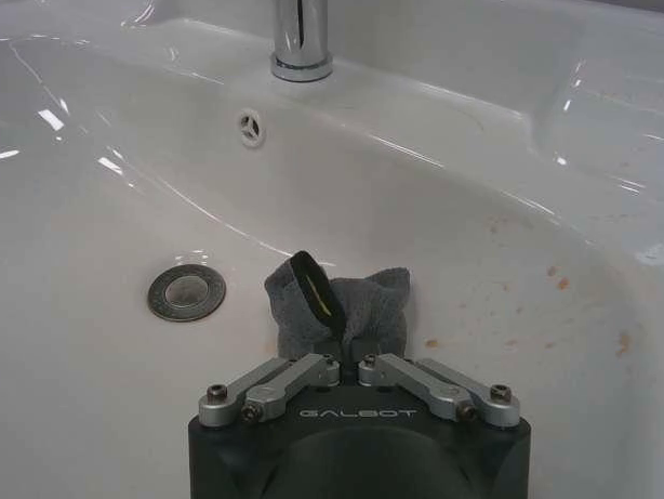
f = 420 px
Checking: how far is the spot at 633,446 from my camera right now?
Approximately 0.136 metres.
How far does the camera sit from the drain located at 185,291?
Approximately 0.331 metres.
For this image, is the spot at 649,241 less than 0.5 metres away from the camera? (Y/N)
Y.
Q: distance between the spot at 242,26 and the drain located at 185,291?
Approximately 0.251 metres.
